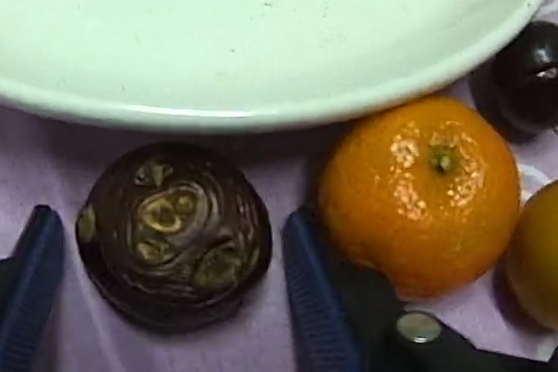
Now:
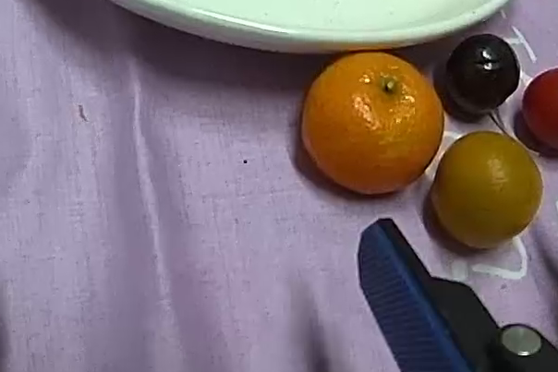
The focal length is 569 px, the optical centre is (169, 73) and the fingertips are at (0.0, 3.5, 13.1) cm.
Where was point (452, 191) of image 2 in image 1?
[537, 269]
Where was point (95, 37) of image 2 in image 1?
out of view
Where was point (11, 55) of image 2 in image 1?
out of view
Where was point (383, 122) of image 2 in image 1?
[444, 220]
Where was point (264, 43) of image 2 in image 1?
[240, 129]
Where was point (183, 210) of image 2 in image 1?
out of view
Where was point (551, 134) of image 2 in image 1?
out of view
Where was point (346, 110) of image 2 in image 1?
[388, 218]
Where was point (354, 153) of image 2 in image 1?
[408, 274]
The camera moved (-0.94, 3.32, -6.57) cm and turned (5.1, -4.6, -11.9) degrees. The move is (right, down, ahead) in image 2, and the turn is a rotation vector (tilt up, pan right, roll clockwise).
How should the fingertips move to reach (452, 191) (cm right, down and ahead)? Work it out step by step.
In image 1: (537, 269)
Lens distortion: too large to triangulate
Depth by eye ~ 15.0 cm
Right of the camera ~ 8.3 cm
Down from the camera ~ 3.5 cm
From the fingertips = (right, down, depth) - fingertips = (8.3, 3.5, 15.0) - (0.0, 3.5, 13.1) = (8.3, 0.0, 1.9) cm
Is that point where the fingertips would close? no
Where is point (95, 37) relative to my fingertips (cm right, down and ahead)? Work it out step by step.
In image 1: out of view, so can't triangulate
Depth by eye ~ 20.7 cm
Right of the camera = (x - centre x) * depth / focal length = (95 - 169) * 20.7 / 569 = -2.7 cm
Down from the camera = (y - centre y) * depth / focal length = (37 - 73) * 20.7 / 569 = -1.3 cm
From the fingertips = (right, down, depth) - fingertips = (-2.7, -1.3, 20.7) - (0.0, 3.5, 13.1) = (-2.7, -4.8, 7.6) cm
Is that point where the fingertips would close? no
